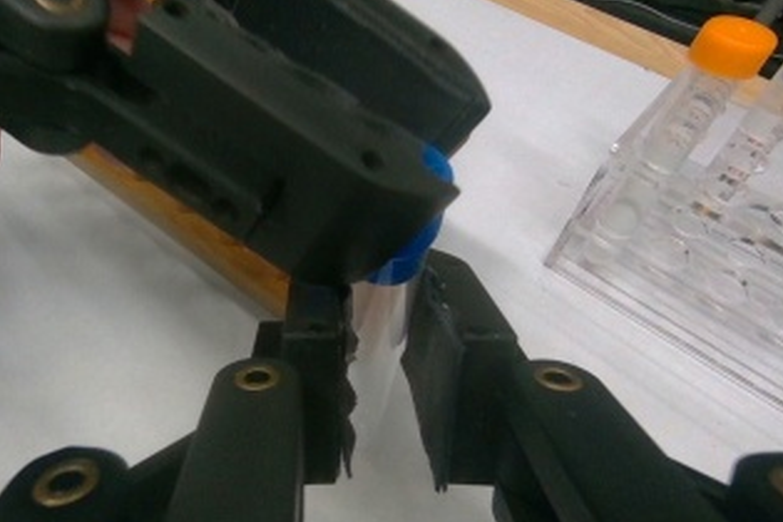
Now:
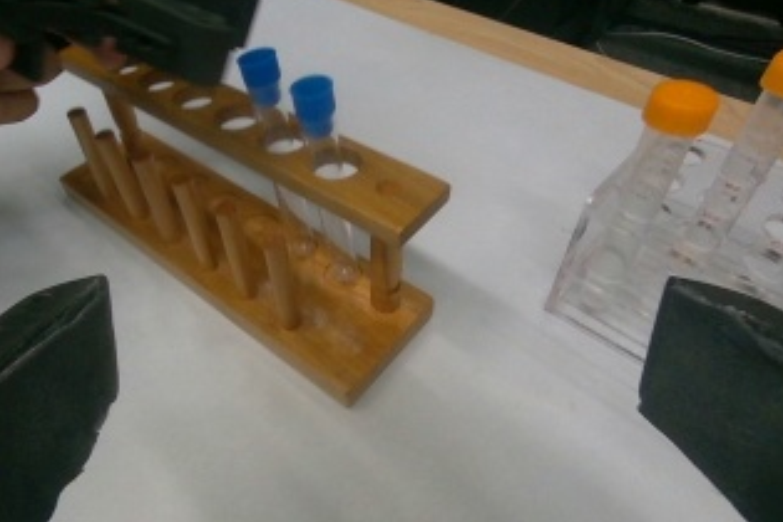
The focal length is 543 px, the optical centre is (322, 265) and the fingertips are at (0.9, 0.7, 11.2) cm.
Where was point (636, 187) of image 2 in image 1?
[662, 135]
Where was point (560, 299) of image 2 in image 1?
[561, 254]
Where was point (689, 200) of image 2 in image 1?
[701, 156]
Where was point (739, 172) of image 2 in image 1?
[762, 127]
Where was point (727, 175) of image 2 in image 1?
[748, 129]
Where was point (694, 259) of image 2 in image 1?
[718, 212]
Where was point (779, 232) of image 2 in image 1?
out of view
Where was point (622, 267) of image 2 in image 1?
[634, 221]
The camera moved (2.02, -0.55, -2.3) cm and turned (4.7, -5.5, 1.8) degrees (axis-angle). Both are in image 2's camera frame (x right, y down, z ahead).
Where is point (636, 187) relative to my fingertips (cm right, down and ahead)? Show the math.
Same point in image 1: (662, 135)
Lens distortion: small
Without the rotation = (662, 135) rotated by (-4.7, 5.5, -1.8) degrees = (729, 162)
Disparity in x = 729 - 636 = 93 px
Pixels from centre = 729 - 322 = 407 px
Depth = (focal length * move right - pixels from centre * move ahead) / disparity = (543 * 2.02 - 407 * (-2.3)) / 93 = (1096.86 - (-936.1)) / 93 = 2032.96 / 93 = 21.9 cm
Right of the camera = (x - centre x) * depth / focal length = (636 - 322) * 21.9 / 543 = 12.7 cm
Down from the camera = (y - centre y) * depth / focal length = (187 - 265) * 21.9 / 543 = -3.1 cm
Offset = (right, down, depth) - fingertips = (12.7, -3.1, 21.9) - (0.9, 0.7, 11.2) = (11.8, -3.8, 10.7) cm
Would the fingertips close on that exact spot? no
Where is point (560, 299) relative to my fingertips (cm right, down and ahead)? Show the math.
Same point in image 1: (561, 254)
Lens distortion: small
Without the rotation = (561, 254) rotated by (-4.7, 5.5, -1.8) degrees = (627, 290)
Disparity in x = 627 - 560 = 67 px
Pixels from centre = 627 - 322 = 305 px
Depth = (focal length * move right - pixels from centre * move ahead) / disparity = (543 * 2.02 - 305 * (-2.3)) / 67 = (1096.86 - (-701.5)) / 67 = 1798.36 / 67 = 26.8 cm
Right of the camera = (x - centre x) * depth / focal length = (560 - 322) * 26.8 / 543 = 11.7 cm
Down from the camera = (y - centre y) * depth / focal length = (299 - 265) * 26.8 / 543 = 1.7 cm
Offset = (right, down, depth) - fingertips = (11.7, 1.7, 26.8) - (0.9, 0.7, 11.2) = (10.8, 1.0, 15.6) cm
Would the fingertips close on that exact spot? no
